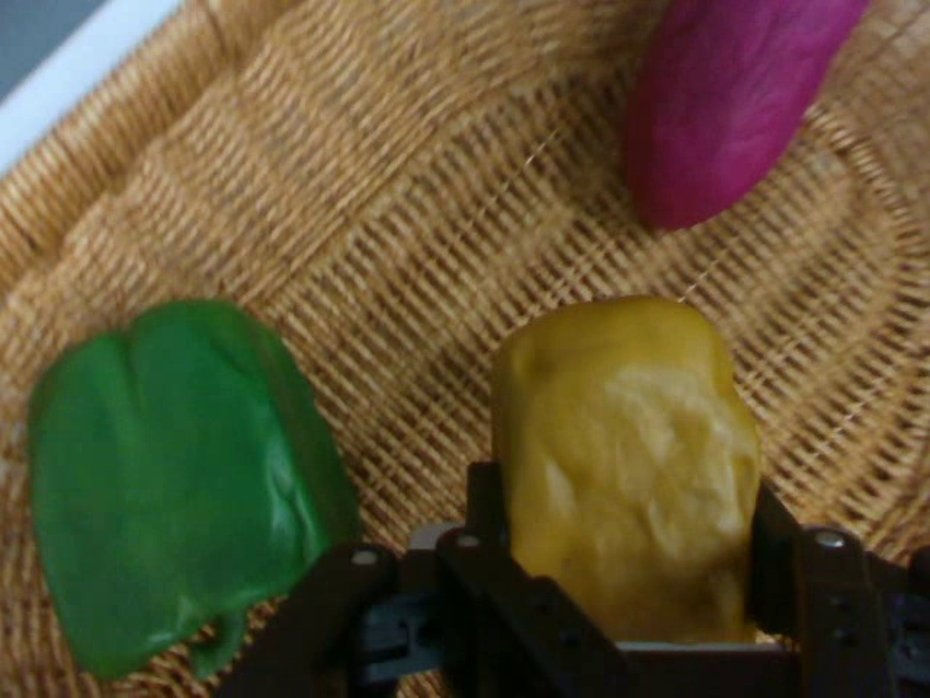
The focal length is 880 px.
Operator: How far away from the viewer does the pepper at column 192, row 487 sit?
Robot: around 19.1cm
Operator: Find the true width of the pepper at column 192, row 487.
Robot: around 7.2cm
